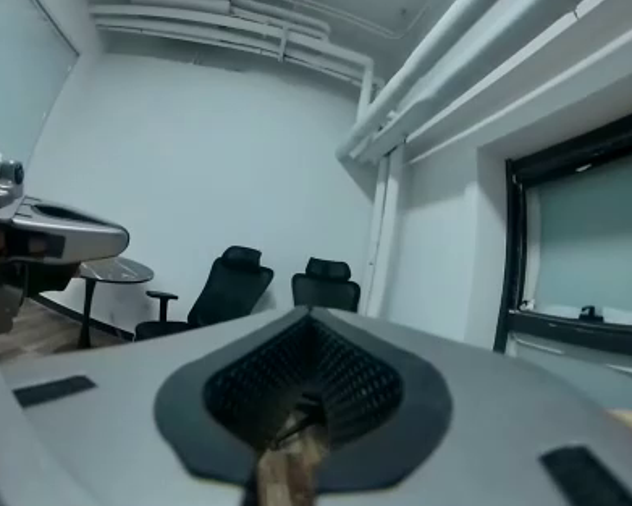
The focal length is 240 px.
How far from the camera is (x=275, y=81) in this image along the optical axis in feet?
6.277

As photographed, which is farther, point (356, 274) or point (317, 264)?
point (356, 274)

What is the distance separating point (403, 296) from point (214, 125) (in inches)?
80.81

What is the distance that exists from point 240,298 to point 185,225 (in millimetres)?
757

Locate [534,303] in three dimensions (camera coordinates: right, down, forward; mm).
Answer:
(1109, 321, 1040)

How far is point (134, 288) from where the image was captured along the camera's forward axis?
1.728 meters

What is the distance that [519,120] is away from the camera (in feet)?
2.696

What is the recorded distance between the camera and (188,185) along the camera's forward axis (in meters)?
1.810

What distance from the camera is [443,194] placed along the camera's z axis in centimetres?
138.9

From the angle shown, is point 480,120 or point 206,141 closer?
point 480,120

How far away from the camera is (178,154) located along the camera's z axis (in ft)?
5.816

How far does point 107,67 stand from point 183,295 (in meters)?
2.361

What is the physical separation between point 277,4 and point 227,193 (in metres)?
1.793

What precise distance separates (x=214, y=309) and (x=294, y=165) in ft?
4.242

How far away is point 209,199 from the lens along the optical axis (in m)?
1.854

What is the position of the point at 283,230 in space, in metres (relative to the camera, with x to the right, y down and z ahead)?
(-0.264, -0.179, 1.983)

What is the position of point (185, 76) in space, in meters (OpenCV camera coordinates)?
(-1.261, -1.576, 1.725)

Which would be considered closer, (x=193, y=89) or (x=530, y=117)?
(x=530, y=117)

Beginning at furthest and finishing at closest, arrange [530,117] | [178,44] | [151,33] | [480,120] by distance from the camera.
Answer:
1. [178,44]
2. [151,33]
3. [480,120]
4. [530,117]

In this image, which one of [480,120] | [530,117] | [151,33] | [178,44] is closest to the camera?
[530,117]

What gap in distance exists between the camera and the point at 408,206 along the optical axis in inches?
70.87

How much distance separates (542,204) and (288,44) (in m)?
2.199

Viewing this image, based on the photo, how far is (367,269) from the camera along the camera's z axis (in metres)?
1.821
